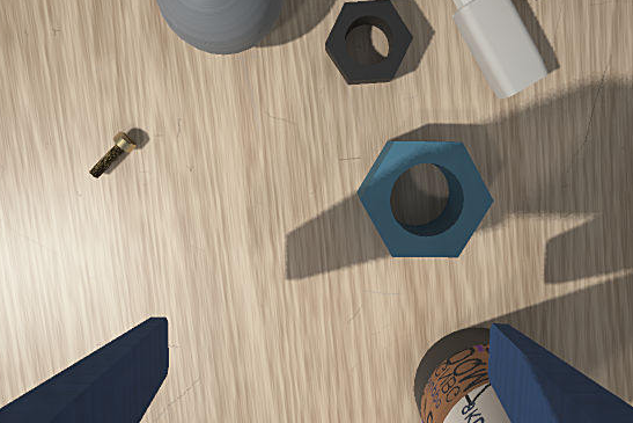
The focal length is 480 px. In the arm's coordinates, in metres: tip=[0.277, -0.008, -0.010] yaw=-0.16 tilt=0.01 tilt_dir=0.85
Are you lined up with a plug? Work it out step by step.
Plug: at (492, 27)
Going straight down, the gripper lands at: (329, 293)
Error right in the image ≈ 0.052 m
Error up in the image ≈ 0.097 m
Image right, in the arm's axes = (cos(yaw), sin(yaw)) = (cos(-0.16), sin(-0.16)) = (0.987, -0.159)
Image up, in the arm's axes = (-sin(yaw), cos(yaw)) = (0.159, 0.987)
Move = error right × image right + error up × image up = 0.052 × (0.987, -0.159) + 0.097 × (0.159, 0.987) = (0.067, 0.087) m
Goal = tip + move = (0.277, -0.008) + (0.067, 0.087) = (0.344, 0.079) m
Length of the move = √(0.067² + 0.087²) = 0.110 m
Lined up (within 0.02 m)? 0.110 ≥ 0.02, so no
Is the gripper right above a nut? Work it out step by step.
Nut: at (450, 219)
Going straight down, the gripper lands at: (329, 293)
Error right in the image ≈ 0.041 m
Error up in the image ≈ 0.032 m
Image right, in the arm's axes = (cos(yaw), sin(yaw)) = (cos(-0.16), sin(-0.16)) = (0.987, -0.159)
Image up, in the arm's axes = (-sin(yaw), cos(yaw)) = (0.159, 0.987)
Move = error right × image right + error up × image up = 0.041 × (0.987, -0.159) + 0.032 × (0.159, 0.987) = (0.046, 0.025) m
Goal = tip + move = (0.277, -0.008) + (0.046, 0.025) = (0.323, 0.017) m
Length of the move = √(0.046² + 0.025²) = 0.052 m
Lined up (within 0.02 m)? 0.052 ≥ 0.02, so no
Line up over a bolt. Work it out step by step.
Bolt: at (113, 153)
Going straight down, the gripper lands at: (329, 293)
Error right in the image ≈ -0.078 m
Error up in the image ≈ 0.051 m
Image right, in the arm's axes = (cos(yaw), sin(yaw)) = (cos(-0.16), sin(-0.16)) = (0.987, -0.159)
Image up, in the arm's axes = (-sin(yaw), cos(yaw)) = (0.159, 0.987)
Move = error right × image right + error up × image up = -0.078 × (0.987, -0.159) + 0.051 × (0.159, 0.987) = (-0.069, 0.063) m
Goal = tip + move = (0.277, -0.008) + (-0.069, 0.063) = (0.208, 0.055) m
Length of the move = √((-0.069)² + 0.063²) = 0.093 m
Lined up already (within 0.02 m)? 0.093 ≥ 0.02, so no
